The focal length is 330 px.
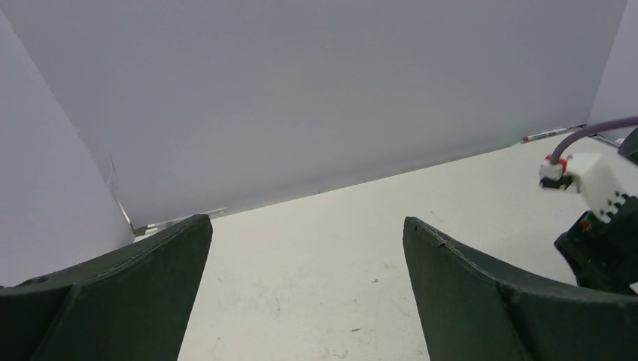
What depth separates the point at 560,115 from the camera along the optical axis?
85.4 cm

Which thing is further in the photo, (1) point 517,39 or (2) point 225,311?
(1) point 517,39

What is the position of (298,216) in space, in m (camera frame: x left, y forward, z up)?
(0.041, 0.702, -0.068)

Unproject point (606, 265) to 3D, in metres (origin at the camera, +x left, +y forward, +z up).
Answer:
(-0.276, 0.307, -0.078)

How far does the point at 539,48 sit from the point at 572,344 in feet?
2.92

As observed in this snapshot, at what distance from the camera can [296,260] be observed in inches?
23.37

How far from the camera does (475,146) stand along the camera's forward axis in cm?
84.7

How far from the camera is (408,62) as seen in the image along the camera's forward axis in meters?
0.69

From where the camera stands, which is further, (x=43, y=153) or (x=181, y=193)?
(x=181, y=193)

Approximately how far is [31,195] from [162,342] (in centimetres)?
51.5

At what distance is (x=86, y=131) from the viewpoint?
62.1 centimetres

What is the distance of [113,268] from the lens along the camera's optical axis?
0.273ft

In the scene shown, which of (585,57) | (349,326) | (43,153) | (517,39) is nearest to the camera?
(349,326)

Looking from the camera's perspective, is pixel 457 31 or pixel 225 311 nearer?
pixel 225 311

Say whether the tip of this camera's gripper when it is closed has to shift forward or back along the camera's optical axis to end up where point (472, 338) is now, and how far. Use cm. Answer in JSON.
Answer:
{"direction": "back", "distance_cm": 6.8}

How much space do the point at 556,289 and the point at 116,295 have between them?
0.10m

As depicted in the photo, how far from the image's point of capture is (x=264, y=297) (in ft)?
1.75

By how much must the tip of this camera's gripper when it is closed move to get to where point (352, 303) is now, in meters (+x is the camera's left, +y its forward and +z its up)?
(-0.059, 0.351, -0.166)

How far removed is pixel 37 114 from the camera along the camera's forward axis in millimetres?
517

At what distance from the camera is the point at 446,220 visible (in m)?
0.62

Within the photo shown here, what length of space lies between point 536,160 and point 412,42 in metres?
0.40

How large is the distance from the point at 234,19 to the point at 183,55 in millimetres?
113

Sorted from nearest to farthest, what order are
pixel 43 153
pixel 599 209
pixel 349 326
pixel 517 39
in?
pixel 599 209, pixel 349 326, pixel 43 153, pixel 517 39

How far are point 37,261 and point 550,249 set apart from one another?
2.554ft

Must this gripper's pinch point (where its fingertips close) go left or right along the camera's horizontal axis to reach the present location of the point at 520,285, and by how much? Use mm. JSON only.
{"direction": "right", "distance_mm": 50}

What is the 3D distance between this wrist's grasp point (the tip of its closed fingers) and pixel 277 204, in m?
0.61

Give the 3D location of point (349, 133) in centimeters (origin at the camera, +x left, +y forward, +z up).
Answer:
(-7.4, 74.7, 11.7)
